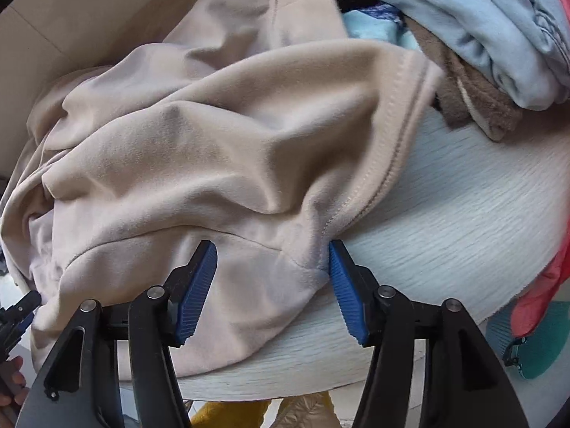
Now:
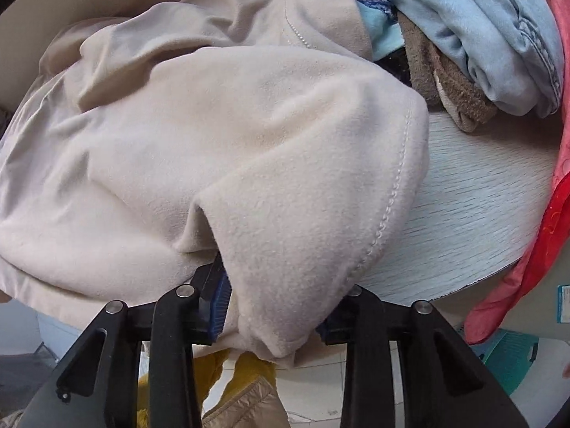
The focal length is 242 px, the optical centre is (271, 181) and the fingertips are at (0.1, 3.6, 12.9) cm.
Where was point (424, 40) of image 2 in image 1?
[444, 49]
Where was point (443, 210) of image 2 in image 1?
[488, 231]
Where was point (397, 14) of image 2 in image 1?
[405, 20]
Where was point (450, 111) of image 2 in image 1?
[480, 123]
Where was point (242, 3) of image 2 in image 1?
[229, 33]
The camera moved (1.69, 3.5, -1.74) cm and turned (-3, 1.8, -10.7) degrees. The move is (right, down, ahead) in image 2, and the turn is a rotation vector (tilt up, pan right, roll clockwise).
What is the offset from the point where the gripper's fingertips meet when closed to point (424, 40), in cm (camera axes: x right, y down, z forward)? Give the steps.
Match in image 1: (444, 49)
Lens distortion: too large to triangulate
Estimated depth ≈ 14.4 cm
Right of the camera ≈ 12.7 cm
Down from the camera ≈ -11.6 cm
From the fingertips = (right, down, depth) - fingertips = (12.7, -11.6, 14.4) - (0.1, 3.6, 12.9) = (12.6, -15.2, 1.5) cm
Is that point where the fingertips would close? no
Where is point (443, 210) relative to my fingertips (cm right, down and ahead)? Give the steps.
Match in image 1: (488, 231)
Lens distortion: too large to triangulate
Estimated depth ≈ 13.7 cm
Right of the camera ≈ 12.0 cm
Down from the camera ≈ 2.1 cm
From the fingertips = (right, down, depth) - fingertips = (12.0, 2.1, 13.7) - (0.1, 3.6, 12.9) = (11.9, -1.5, 0.8) cm
Is that point where the fingertips would close? no
